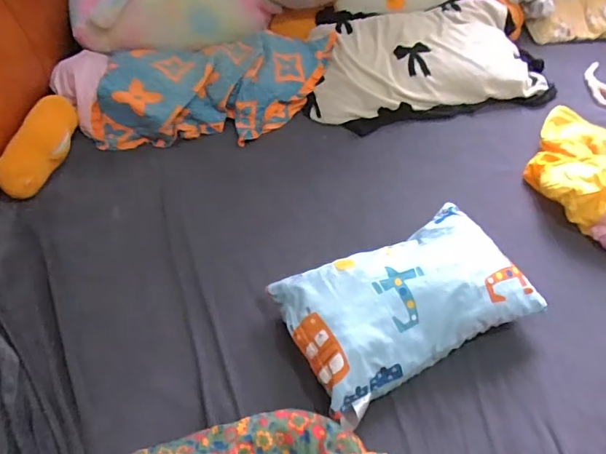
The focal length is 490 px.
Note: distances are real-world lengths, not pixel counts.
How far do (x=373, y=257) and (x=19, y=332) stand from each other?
674 millimetres

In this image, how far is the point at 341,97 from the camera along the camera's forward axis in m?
1.293

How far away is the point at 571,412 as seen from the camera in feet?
2.592

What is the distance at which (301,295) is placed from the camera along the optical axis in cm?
84.1

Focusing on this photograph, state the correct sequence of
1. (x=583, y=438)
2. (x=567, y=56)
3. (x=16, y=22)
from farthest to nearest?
(x=567, y=56) > (x=16, y=22) > (x=583, y=438)

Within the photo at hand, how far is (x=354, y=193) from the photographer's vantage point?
3.636 feet

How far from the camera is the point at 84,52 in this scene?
1.352 metres

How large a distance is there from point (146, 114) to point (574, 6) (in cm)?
134.6

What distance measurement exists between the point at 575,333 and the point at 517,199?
30.6 centimetres

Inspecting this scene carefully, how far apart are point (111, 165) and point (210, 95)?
0.312 meters

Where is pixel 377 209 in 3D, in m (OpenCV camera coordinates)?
(0.165, -0.039, 1.075)

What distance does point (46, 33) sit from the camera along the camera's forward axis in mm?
1360

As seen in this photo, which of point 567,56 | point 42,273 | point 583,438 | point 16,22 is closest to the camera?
point 583,438

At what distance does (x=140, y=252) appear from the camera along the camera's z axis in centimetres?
102.4

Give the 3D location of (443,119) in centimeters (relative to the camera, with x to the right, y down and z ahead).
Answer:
(36.3, -27.7, 125.2)

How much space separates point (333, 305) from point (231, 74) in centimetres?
75.5

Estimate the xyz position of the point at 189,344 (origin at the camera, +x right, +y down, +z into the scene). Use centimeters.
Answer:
(-20.5, 21.3, 88.0)

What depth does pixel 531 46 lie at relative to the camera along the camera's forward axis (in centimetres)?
144.5

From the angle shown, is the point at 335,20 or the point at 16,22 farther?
the point at 335,20

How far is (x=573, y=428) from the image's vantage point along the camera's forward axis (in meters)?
0.770

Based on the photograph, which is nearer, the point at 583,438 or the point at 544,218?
the point at 583,438

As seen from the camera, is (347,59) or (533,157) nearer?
(533,157)

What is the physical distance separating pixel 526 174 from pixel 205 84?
2.702 ft
